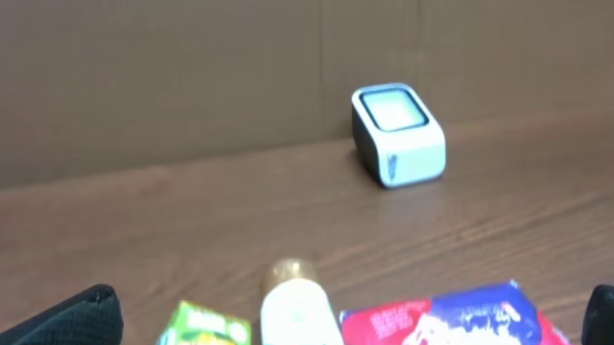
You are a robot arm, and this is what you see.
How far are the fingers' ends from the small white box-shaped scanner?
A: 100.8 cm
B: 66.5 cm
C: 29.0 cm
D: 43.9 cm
D

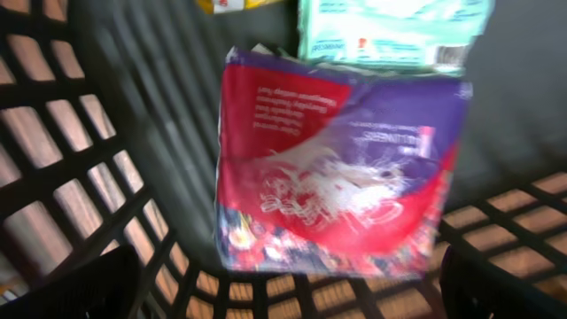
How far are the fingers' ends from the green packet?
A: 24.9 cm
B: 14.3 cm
B

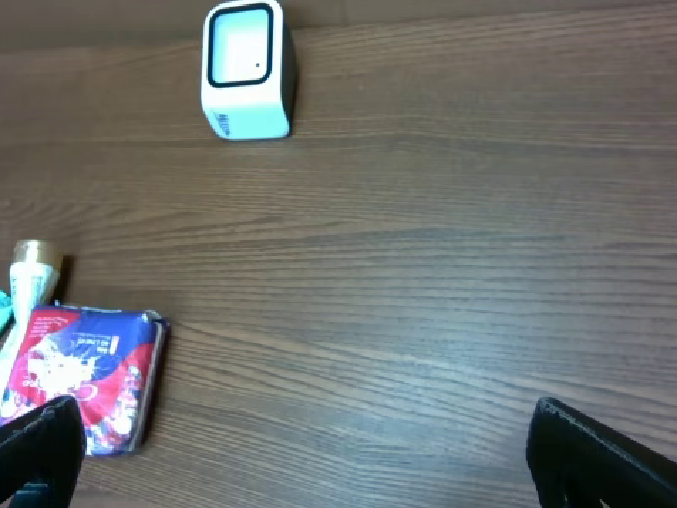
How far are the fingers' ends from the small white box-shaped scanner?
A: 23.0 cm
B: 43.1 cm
B

